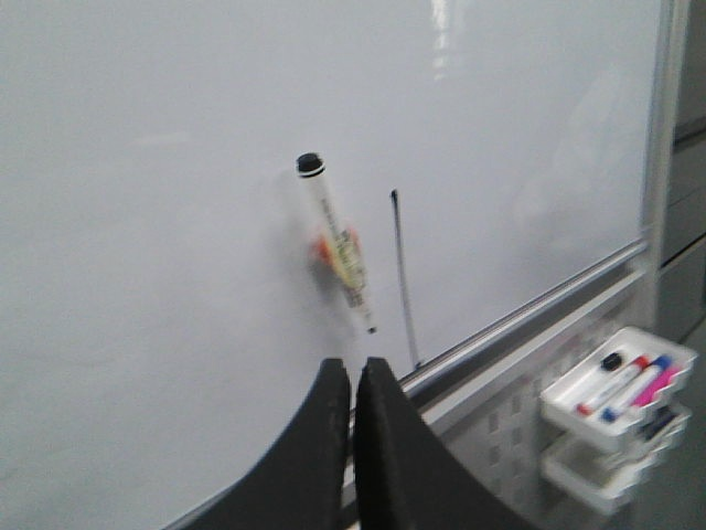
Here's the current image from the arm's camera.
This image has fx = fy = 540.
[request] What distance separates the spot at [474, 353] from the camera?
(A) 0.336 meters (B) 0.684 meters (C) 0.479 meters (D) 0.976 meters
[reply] C
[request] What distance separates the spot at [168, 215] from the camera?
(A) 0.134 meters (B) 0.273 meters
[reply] B
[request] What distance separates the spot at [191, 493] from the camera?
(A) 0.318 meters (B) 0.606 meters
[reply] A
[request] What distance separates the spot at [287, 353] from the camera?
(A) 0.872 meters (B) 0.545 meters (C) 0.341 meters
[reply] C
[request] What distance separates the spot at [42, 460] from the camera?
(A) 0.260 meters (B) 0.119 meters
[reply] A
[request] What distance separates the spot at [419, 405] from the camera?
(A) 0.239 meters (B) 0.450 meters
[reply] B
